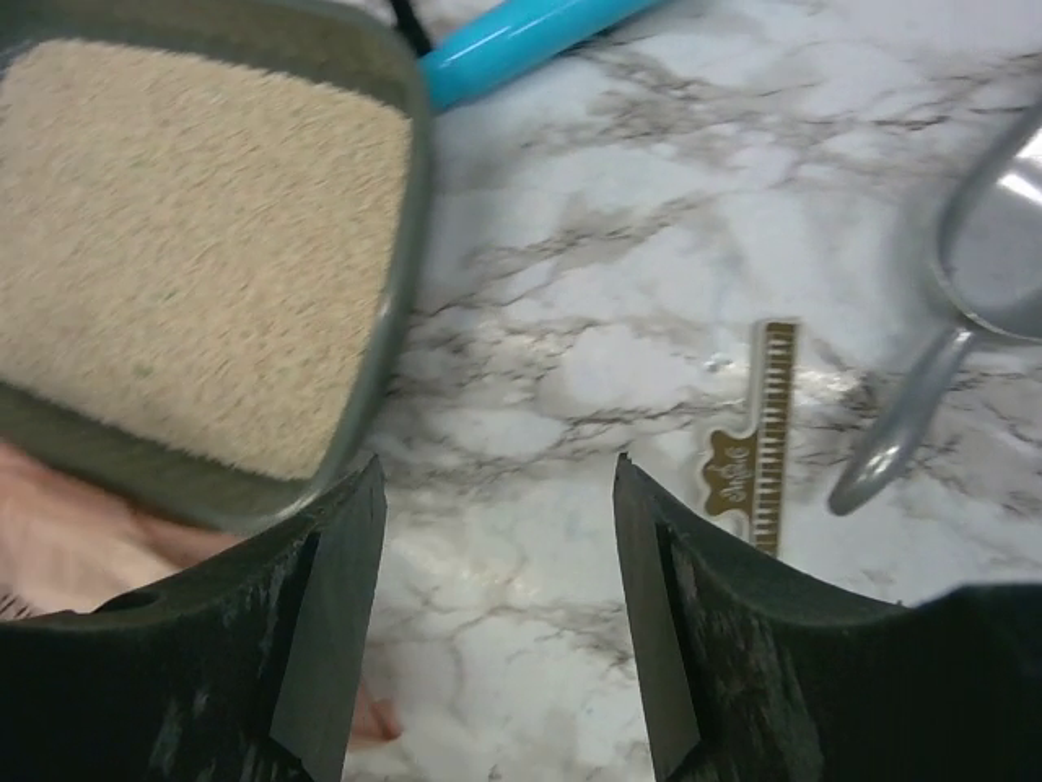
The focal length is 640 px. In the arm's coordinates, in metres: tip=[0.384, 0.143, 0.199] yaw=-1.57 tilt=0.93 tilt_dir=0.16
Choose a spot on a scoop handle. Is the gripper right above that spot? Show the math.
Scoop handle: at (881, 456)
Where the gripper would land: (590, 446)
Gap right in the image ≈ 0.125 m
Gap up in the image ≈ -0.003 m
Image right, in the arm's axes = (cos(yaw), sin(yaw)) = (cos(-1.57), sin(-1.57)) = (0.001, -1.000)
Image up, in the arm's axes = (-sin(yaw), cos(yaw)) = (1.000, 0.001)
Move = gap right × image right + gap up × image up = 0.125 × (0.001, -1.000) + (-0.003) × (1.000, 0.001) = (-0.003, -0.125) m
Target = tip + move = (0.384, 0.143) + (-0.003, -0.125) = (0.381, 0.018) m
Length of the move = √((-0.003)² + (-0.125)²) = 0.125 m
Lined up (within 0.02 m)? 0.125 ≥ 0.02, so no
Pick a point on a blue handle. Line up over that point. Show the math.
Blue handle: at (518, 33)
Where the gripper would land: (590, 446)
Gap right in the image ≈ -0.029 m
Gap up in the image ≈ 0.202 m
Image right, in the arm's axes = (cos(yaw), sin(yaw)) = (cos(-1.57), sin(-1.57)) = (0.001, -1.000)
Image up, in the arm's axes = (-sin(yaw), cos(yaw)) = (1.000, 0.001)
Move = gap right × image right + gap up × image up = -0.029 × (0.001, -1.000) + 0.202 × (1.000, 0.001) = (0.202, 0.029) m
Target = tip + move = (0.384, 0.143) + (0.202, 0.029) = (0.586, 0.172) m
Length of the move = √(0.202² + 0.029²) = 0.204 m
Lined up before moving (within 0.02 m)? 0.204 ≥ 0.02, so no
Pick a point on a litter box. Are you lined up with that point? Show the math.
Litter box: at (319, 41)
Where the gripper would land: (590, 446)
Gap right in the image ≈ -0.128 m
Gap up in the image ≈ 0.204 m
Image right, in the arm's axes = (cos(yaw), sin(yaw)) = (cos(-1.57), sin(-1.57)) = (0.001, -1.000)
Image up, in the arm's axes = (-sin(yaw), cos(yaw)) = (1.000, 0.001)
Move = gap right × image right + gap up × image up = -0.128 × (0.001, -1.000) + 0.204 × (1.000, 0.001) = (0.204, 0.128) m
Target = tip + move = (0.384, 0.143) + (0.204, 0.128) = (0.588, 0.271) m
Length of the move = √(0.204² + 0.128²) = 0.241 m
Lined up (within 0.02 m)? 0.241 ≥ 0.02, so no
